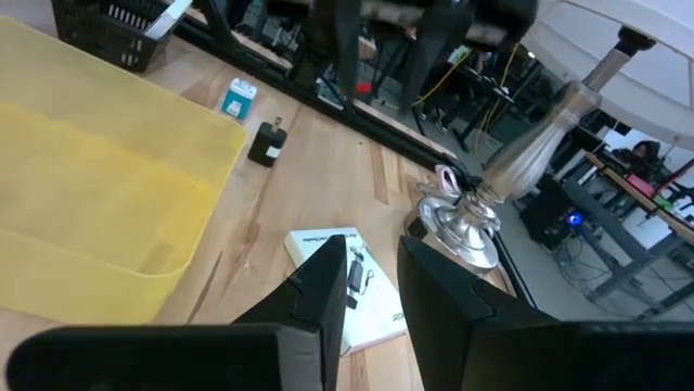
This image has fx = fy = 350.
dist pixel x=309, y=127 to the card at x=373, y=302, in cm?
33.1 centimetres
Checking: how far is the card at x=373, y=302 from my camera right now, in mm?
305 millimetres
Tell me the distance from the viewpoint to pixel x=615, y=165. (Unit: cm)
316.8 centimetres
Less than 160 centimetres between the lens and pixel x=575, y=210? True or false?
false
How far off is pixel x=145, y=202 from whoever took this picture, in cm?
28.6 centimetres
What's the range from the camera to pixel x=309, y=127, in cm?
55.8 centimetres
